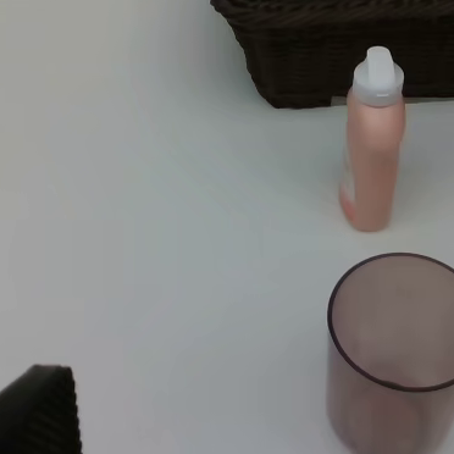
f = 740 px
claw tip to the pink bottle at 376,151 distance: 305 mm
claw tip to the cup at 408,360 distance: 277 mm
